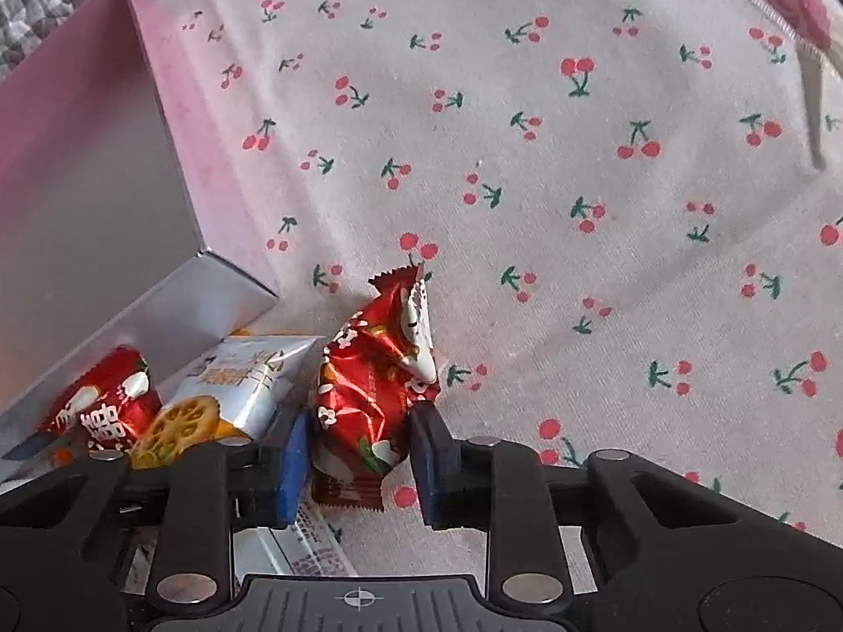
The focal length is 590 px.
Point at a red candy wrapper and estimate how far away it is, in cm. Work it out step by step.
Position in the image: (380, 363)
Edge pixels: (366, 507), (390, 271)
Size in pixels = √((390 - 366)² + (507 - 271)²) = 237 px
True size ≈ 5.7 cm
Distance from the camera = focal length · true size / size in pixels = 590 · 5.7 / 237 = 14.2 cm
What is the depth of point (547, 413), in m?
0.16
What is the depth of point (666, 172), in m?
0.17
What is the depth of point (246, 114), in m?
0.25
